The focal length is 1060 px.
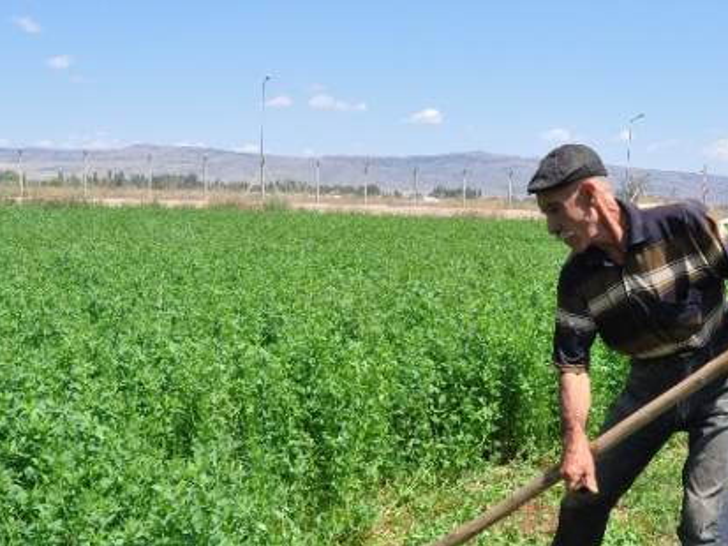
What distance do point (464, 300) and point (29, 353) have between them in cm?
548

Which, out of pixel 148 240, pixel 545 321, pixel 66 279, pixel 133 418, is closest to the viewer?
pixel 133 418

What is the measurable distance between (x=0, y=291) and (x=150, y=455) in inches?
234

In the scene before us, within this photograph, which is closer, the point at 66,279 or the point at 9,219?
the point at 66,279

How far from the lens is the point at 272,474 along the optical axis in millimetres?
6347

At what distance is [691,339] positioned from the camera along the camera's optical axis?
177 inches

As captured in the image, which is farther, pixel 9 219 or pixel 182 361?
pixel 9 219

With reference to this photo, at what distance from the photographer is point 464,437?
7.74 meters

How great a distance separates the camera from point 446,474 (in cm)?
772

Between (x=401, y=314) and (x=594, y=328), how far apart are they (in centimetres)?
590

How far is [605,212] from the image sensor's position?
430 cm

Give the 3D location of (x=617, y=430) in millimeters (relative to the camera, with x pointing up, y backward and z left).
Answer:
(-661, -4385, -1062)

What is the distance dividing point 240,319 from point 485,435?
97.5 inches

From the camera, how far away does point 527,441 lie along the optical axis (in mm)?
8393

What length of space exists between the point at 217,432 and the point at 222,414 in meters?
0.43

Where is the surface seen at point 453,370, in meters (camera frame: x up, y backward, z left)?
(-0.75, -8.11, -0.69)

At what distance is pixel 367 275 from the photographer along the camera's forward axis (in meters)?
15.5

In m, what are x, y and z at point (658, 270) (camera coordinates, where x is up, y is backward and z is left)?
(0.01, -4.37, -1.23)

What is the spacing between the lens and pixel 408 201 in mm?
76882

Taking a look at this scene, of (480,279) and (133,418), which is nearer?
(133,418)

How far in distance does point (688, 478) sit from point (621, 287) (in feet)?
2.88

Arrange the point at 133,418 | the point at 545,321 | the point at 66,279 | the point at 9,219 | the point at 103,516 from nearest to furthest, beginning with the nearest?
the point at 103,516
the point at 133,418
the point at 545,321
the point at 66,279
the point at 9,219

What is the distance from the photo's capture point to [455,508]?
7.08 m
